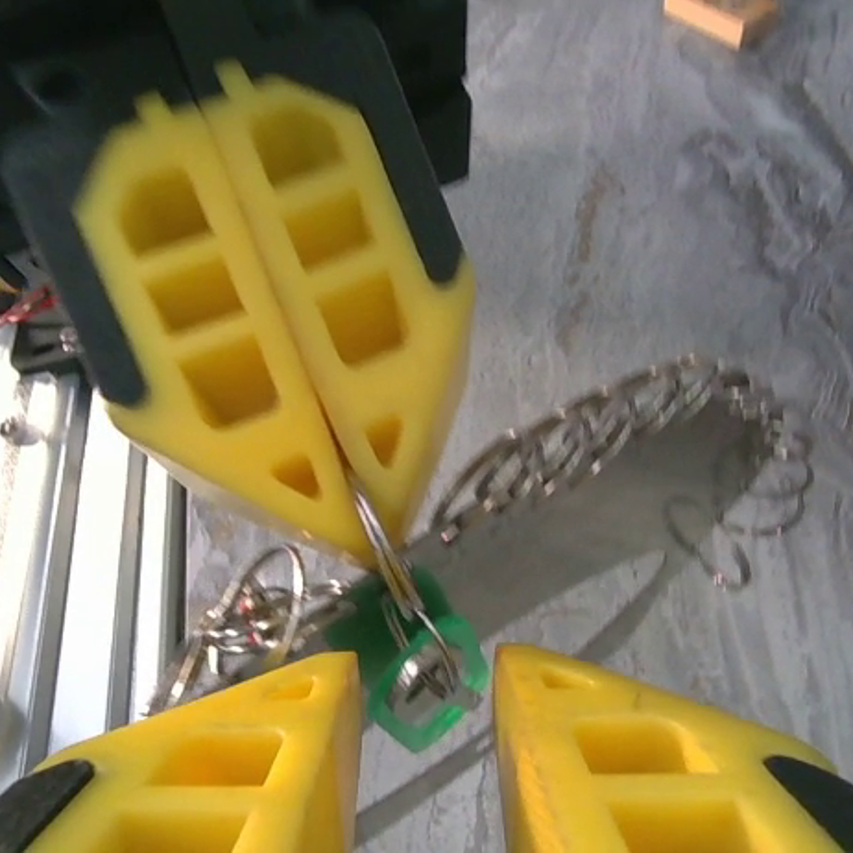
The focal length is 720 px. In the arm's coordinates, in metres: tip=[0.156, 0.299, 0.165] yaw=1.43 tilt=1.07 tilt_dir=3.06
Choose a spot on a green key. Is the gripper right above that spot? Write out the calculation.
Green key: at (403, 711)
Spot straight below the gripper: (442, 716)
Offset right in the image ≈ -0.006 m
Offset up in the image ≈ 0.002 m
Image right, in the arm's axes = (cos(yaw), sin(yaw)) = (cos(1.43), sin(1.43)) = (0.140, 0.990)
Image up, in the arm's axes = (-sin(yaw), cos(yaw)) = (-0.990, 0.140)
Move = offset right × image right + offset up × image up = -0.006 × (0.140, 0.990) + 0.002 × (-0.990, 0.140) = (-0.003, -0.006) m
Goal = tip + move = (0.156, 0.299) + (-0.003, -0.006) = (0.153, 0.293) m
Length of the move = √((-0.003)² + (-0.006)²) = 0.007 m
Lined up (within 0.02 m)? 0.007 < 0.02, so yes
